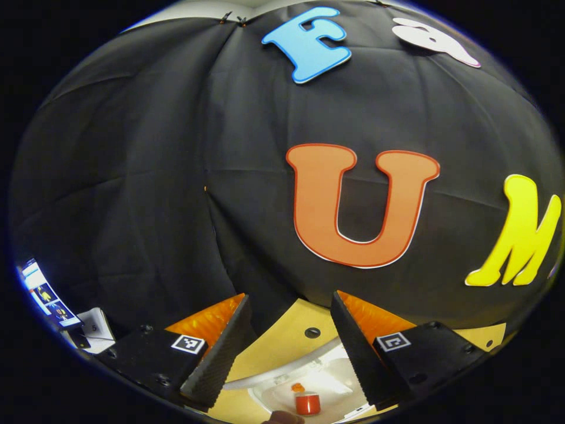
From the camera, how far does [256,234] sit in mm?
476

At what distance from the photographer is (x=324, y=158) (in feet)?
1.12

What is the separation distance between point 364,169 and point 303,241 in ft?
0.71

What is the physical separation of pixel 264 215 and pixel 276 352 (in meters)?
0.46

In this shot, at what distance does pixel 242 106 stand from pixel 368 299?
24.49 inches

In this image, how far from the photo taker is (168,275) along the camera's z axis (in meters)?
0.51

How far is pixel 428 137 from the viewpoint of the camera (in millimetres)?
230

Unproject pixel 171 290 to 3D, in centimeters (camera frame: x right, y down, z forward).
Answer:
(-39.2, 30.2, 52.1)

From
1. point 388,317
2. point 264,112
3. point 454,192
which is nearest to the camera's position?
point 388,317

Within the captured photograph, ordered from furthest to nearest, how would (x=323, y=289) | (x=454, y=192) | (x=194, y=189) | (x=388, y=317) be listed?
(x=194, y=189) > (x=323, y=289) > (x=454, y=192) > (x=388, y=317)

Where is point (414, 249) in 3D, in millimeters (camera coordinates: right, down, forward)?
(250, 81, 287)

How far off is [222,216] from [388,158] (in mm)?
450

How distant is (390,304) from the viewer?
34.4cm

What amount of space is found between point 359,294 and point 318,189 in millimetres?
296

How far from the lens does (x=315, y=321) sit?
488 mm

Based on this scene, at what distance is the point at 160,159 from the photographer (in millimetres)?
430

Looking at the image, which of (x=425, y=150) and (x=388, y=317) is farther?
(x=425, y=150)

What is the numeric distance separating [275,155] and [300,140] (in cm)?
6.9

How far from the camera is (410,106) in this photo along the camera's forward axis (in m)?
0.23

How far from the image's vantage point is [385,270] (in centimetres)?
32.9

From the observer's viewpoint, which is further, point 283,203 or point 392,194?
point 283,203

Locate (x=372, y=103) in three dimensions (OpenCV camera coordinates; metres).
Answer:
(0.164, -0.232, 0.268)
